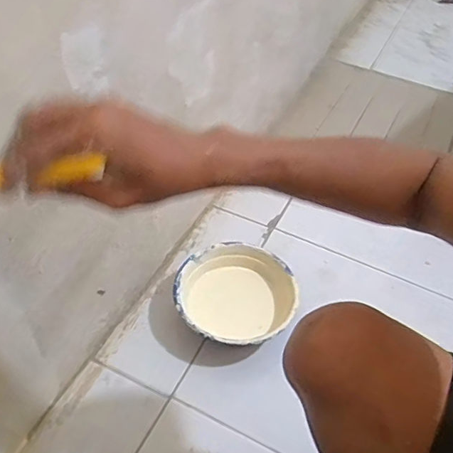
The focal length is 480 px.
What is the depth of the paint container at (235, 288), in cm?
82.0
